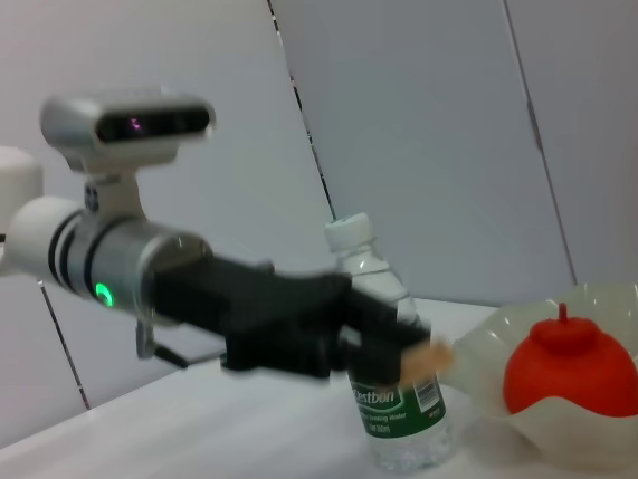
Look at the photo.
Compute the depth of the bottle located at <402, 424> in camera coordinates. Give it in m. Roughly is fine.
0.46
Please give distance of the bottle located at <402, 424> from the point at <27, 308>. Give it in m. Roughly is fine.
0.54
How far back from the lens is the point at <27, 308>, in m? Roughly is fine.
0.81
How far is the point at <168, 38> located from the point at <535, 329>, in m? Roughly is fine.
0.63
How far away from the viewer does the point at <168, 38> sit, in m? Roughly is fine.
0.88
Camera-to-point at <535, 329> range, in m? Roughly is fine.
0.46
Out of the point at <587, 21> and the point at <75, 437>, which is closer in?
point at <587, 21>
Tell me: the point at <267, 165> or the point at <596, 93>, which is nearer the camera?
point at <596, 93>
